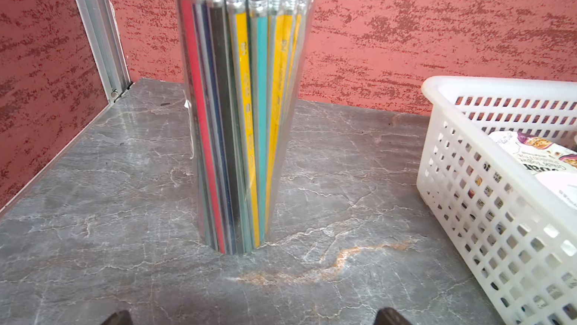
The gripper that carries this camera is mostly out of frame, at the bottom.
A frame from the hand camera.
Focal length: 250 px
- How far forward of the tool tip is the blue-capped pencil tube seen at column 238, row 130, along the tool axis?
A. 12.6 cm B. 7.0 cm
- B
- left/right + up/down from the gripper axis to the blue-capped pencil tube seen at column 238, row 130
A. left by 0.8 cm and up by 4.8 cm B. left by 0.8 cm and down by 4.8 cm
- A
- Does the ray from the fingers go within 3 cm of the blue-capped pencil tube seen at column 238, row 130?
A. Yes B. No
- B
